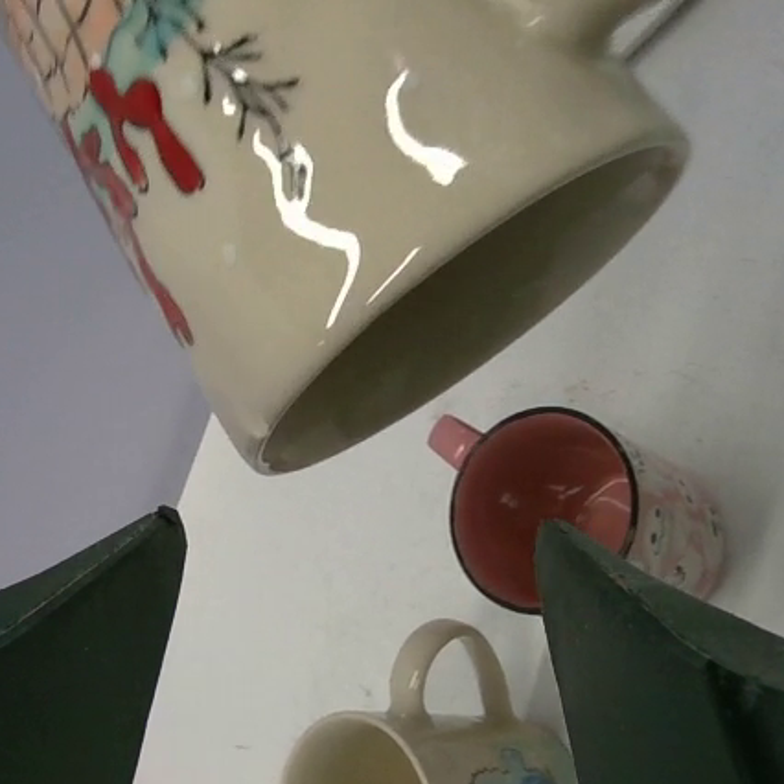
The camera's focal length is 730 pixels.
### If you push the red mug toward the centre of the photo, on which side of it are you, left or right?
right

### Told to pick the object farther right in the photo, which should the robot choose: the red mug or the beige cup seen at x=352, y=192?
the red mug

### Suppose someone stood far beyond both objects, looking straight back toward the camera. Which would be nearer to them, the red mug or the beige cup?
the red mug

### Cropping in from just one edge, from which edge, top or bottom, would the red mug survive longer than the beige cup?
top

